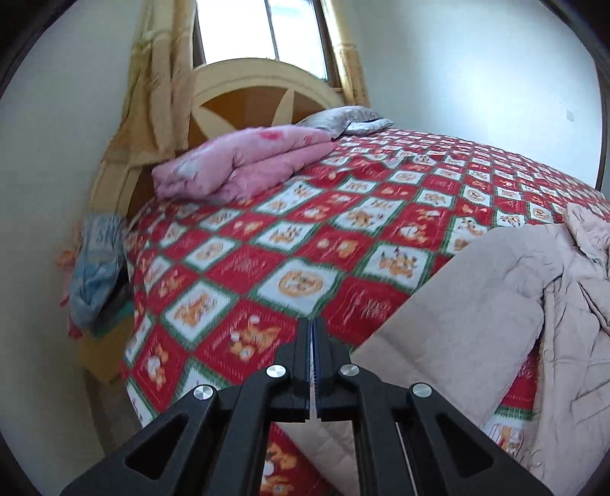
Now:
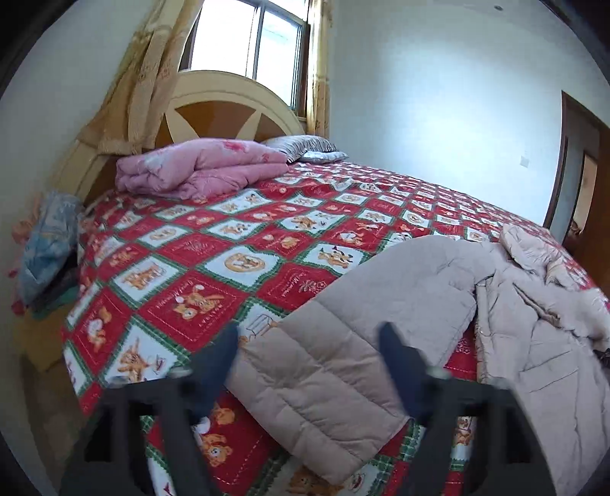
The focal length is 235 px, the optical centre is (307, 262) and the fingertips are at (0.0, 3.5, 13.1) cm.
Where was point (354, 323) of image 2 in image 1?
[420, 361]
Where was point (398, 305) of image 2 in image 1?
[465, 329]
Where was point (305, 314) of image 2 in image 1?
[368, 354]
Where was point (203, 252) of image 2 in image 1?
[254, 273]
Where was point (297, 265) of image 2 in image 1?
[358, 280]
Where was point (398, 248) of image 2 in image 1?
[465, 253]
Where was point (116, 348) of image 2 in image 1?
[177, 389]
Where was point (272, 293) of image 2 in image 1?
[332, 321]
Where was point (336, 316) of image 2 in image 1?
[402, 354]
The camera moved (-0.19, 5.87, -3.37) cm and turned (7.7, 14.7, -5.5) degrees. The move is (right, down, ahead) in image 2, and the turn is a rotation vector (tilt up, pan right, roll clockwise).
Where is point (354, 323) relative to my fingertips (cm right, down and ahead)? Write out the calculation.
Match in image 1: (420, 361)
Lens distortion: too large to triangulate
Estimated depth ≈ 21.3 cm
Right of the camera ≈ 4.4 cm
Down from the camera ≈ 5.8 cm
Offset = (right, down, depth) - fingertips = (4.4, 5.8, 21.3) - (0.0, 3.5, 13.1) = (4.4, 2.3, 8.2) cm
Between the fingers? no
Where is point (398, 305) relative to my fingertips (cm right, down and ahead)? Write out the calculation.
Match in image 1: (465, 329)
Lens distortion: too large to triangulate
Estimated depth ≈ 24.5 cm
Right of the camera ≈ 10.2 cm
Down from the camera ≈ 4.8 cm
Offset = (right, down, depth) - fingertips = (10.2, 4.8, 24.5) - (0.0, 3.5, 13.1) = (10.2, 1.3, 11.4) cm
Between the fingers? no
